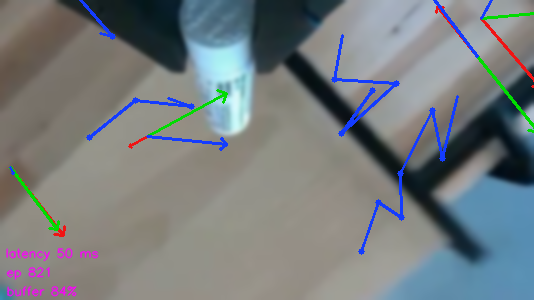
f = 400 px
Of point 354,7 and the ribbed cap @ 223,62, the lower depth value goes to the ribbed cap @ 223,62.
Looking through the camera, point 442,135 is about 38.9 centimetres away.
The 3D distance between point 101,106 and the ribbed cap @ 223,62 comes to 33.0 centimetres.
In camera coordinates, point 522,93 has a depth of 37.0 centimetres.
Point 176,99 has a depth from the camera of 23.8 centimetres.
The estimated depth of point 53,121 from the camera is 38.6 centimetres.
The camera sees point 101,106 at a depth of 38.6 centimetres.
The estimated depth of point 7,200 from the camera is 39.3 centimetres.
